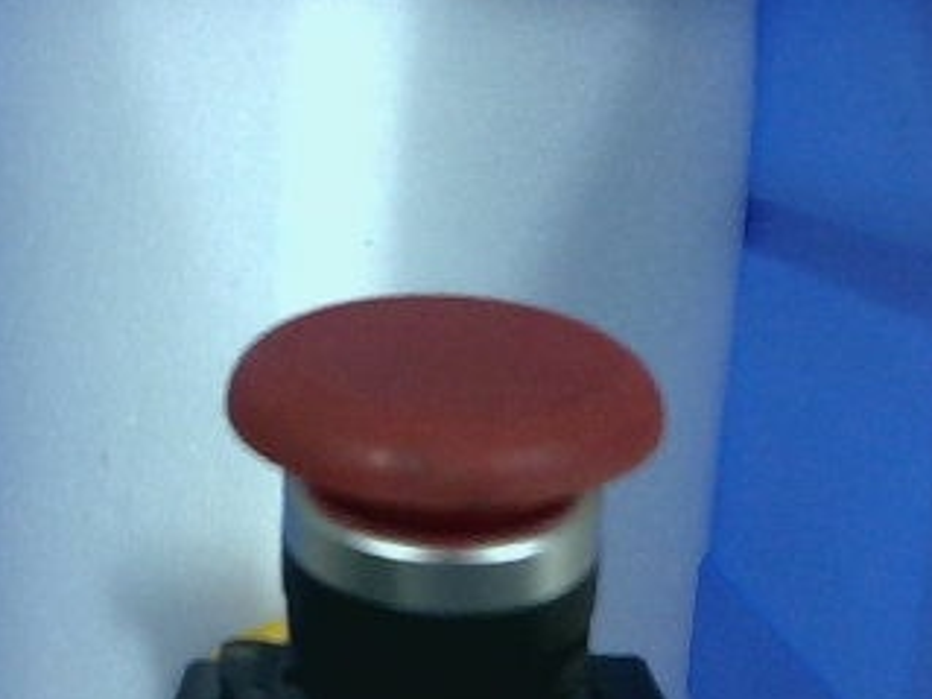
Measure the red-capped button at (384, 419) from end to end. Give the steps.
Real size ~ 4.0 cm
Edges: (232, 419), (661, 419)
Apparent size = 661 - 232 = 429 px
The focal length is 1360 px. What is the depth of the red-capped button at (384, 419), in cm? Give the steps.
Distance from the camera = focal length * real size / apparent size = 1360 * 4.0 / 429 = 12.7 cm
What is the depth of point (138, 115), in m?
0.293
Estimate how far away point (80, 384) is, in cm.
30.2
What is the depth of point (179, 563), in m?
0.310
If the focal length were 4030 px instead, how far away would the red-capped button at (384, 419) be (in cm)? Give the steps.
Distance from the camera = focal length * real size / apparent size = 4030 * 4.0 / 429 = 37.6 cm
